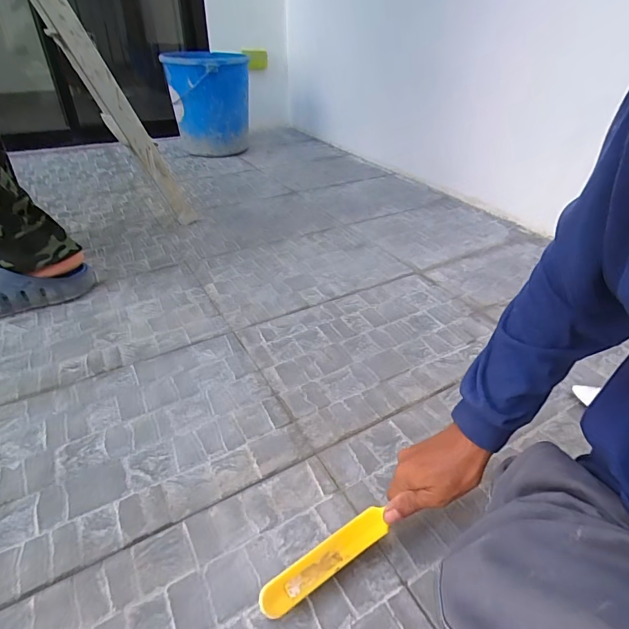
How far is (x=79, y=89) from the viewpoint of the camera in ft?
5.537

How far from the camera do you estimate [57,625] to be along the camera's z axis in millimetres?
386

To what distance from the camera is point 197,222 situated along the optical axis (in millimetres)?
1136

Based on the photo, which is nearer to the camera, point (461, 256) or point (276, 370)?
point (276, 370)

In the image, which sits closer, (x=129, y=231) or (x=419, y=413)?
(x=419, y=413)

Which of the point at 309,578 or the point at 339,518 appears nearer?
the point at 309,578

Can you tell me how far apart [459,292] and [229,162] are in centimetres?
114.0

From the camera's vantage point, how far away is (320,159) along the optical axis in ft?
5.560

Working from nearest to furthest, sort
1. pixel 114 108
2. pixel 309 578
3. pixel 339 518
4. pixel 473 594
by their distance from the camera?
pixel 473 594 < pixel 309 578 < pixel 339 518 < pixel 114 108

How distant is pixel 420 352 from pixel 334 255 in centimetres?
38.5

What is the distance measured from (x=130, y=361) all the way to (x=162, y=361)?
2.11 inches

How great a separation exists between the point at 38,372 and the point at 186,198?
815 mm

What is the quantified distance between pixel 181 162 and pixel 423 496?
1552mm

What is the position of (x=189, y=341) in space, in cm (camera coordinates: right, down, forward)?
(-22.1, 4.7, 72.6)

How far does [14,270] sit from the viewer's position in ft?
2.448

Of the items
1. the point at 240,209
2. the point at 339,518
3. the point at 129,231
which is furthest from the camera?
the point at 240,209

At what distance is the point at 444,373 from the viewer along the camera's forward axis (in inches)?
26.51

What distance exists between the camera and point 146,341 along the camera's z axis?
723mm

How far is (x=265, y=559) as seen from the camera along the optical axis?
1.434ft

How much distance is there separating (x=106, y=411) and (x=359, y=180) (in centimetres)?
119.1

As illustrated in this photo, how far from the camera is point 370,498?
1.626 feet

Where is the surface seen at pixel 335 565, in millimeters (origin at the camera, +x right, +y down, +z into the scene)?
(21, 250, 409)

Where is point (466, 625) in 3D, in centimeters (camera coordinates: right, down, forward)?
(8.5, 17.5, 23.0)
